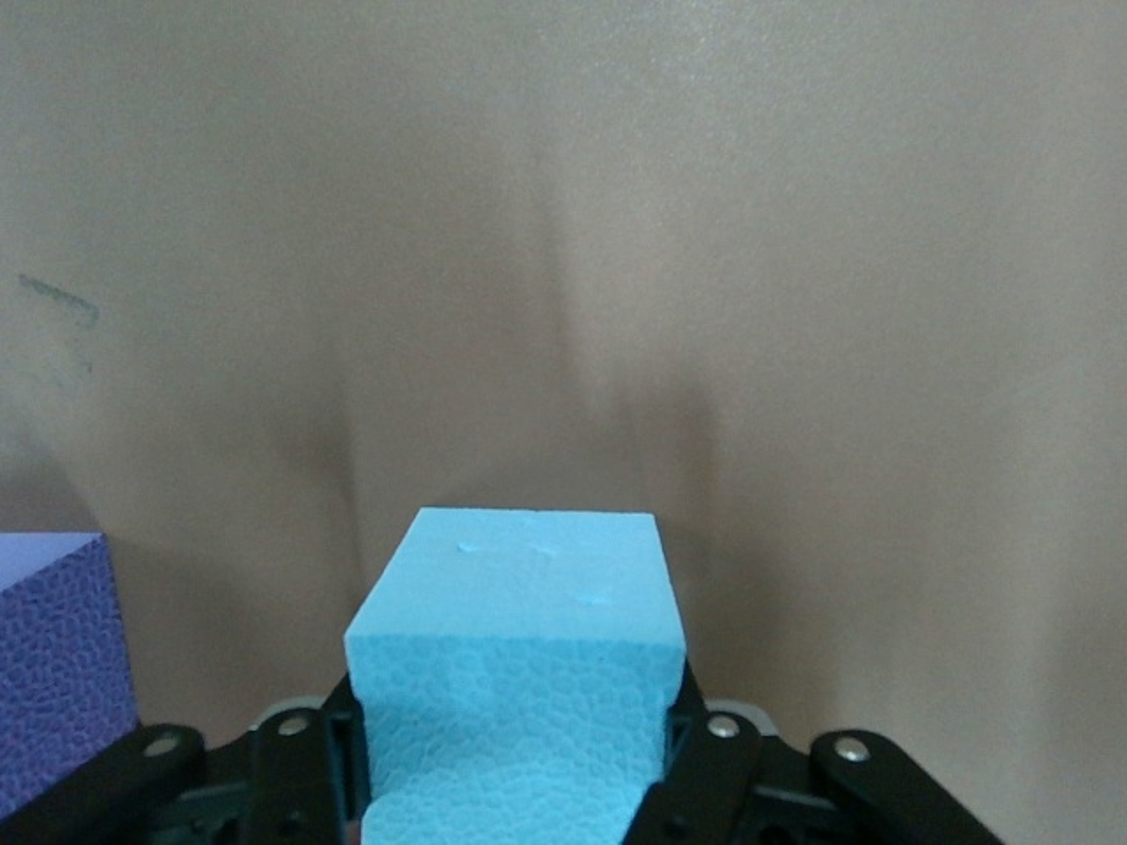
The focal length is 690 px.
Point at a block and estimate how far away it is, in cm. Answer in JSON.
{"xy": [515, 646], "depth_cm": 11.6}
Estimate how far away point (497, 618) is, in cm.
12.0
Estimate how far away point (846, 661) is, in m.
0.182
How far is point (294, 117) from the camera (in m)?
0.154
